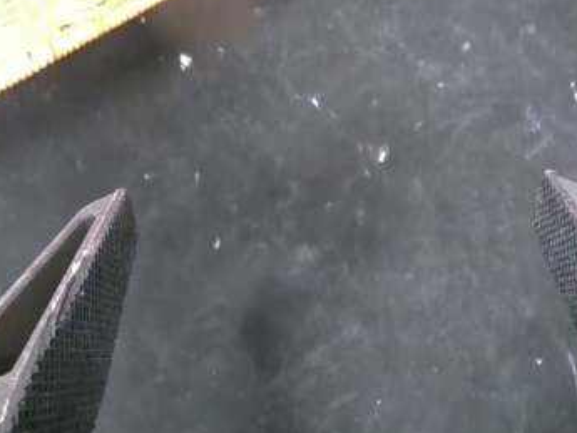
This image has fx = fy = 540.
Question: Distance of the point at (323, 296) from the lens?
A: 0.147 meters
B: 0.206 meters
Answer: B

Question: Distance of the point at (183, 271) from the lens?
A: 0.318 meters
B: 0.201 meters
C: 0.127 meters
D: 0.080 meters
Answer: B

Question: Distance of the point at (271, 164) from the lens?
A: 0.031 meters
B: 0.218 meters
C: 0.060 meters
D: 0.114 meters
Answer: B

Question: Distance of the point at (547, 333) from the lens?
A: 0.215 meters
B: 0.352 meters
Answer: A

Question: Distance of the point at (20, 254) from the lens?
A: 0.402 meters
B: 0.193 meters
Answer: B

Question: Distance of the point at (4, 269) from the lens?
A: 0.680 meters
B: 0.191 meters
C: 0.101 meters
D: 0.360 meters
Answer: B

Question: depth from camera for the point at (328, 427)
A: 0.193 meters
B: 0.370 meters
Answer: A

